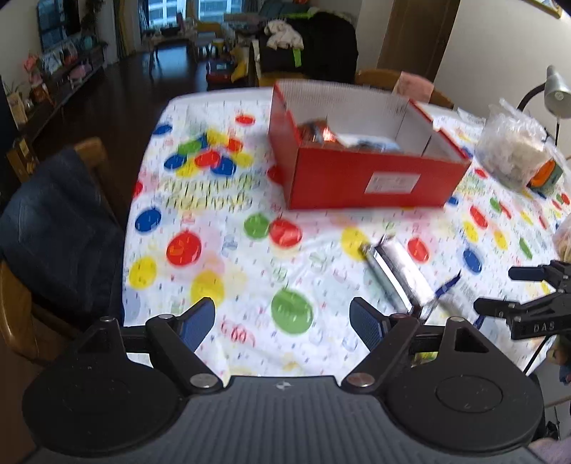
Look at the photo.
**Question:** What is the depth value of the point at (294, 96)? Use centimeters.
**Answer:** 42.6 centimeters

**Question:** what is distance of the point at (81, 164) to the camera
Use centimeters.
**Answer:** 39.8 centimeters

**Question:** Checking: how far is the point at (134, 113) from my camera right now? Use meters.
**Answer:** 1.915 meters

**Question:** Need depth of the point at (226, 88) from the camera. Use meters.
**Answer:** 2.232 meters

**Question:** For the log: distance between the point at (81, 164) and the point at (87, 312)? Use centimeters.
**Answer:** 28.1 centimeters

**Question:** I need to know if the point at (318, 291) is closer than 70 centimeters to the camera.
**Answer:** Yep

